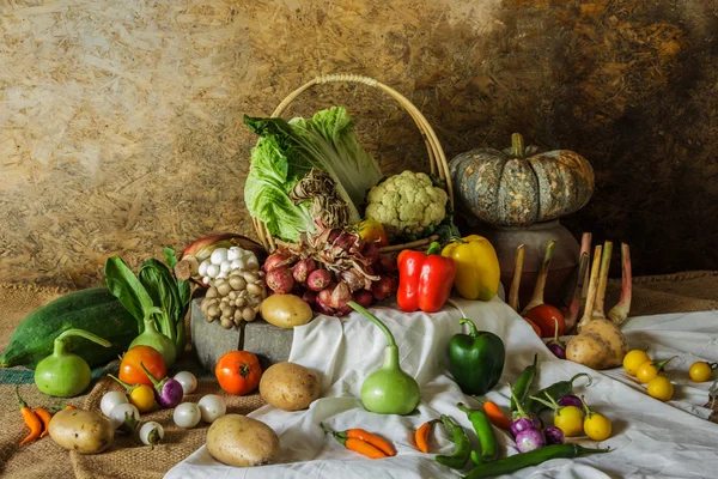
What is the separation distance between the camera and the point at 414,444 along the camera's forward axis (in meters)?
2.56

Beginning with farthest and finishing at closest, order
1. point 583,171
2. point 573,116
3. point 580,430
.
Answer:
point 573,116, point 583,171, point 580,430

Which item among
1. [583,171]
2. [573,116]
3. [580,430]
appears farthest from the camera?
[573,116]

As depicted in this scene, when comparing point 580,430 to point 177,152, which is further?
point 177,152

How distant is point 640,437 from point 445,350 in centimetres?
83

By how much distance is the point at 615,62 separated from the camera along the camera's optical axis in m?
4.60

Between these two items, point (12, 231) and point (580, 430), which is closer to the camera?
point (580, 430)

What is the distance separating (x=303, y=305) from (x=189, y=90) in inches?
74.6

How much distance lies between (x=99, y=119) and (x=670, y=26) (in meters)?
3.37

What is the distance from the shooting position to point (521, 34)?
14.8 ft

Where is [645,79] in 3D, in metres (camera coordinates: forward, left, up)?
(4.61, -1.72, 0.96)

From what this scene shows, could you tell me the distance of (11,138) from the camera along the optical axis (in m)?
4.38

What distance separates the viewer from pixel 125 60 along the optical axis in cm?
433

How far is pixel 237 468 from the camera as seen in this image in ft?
7.66

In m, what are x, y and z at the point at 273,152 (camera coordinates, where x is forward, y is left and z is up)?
(3.63, 0.40, 0.41)

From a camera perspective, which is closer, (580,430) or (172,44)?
(580,430)

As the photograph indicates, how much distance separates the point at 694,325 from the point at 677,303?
0.45m

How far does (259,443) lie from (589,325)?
5.50 ft

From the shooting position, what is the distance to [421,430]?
102 inches

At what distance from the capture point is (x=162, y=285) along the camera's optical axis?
3.47 meters

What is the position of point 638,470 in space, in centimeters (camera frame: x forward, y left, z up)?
(243, -88, -73)

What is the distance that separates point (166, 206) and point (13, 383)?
1.55 m

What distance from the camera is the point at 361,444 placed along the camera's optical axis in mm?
2518
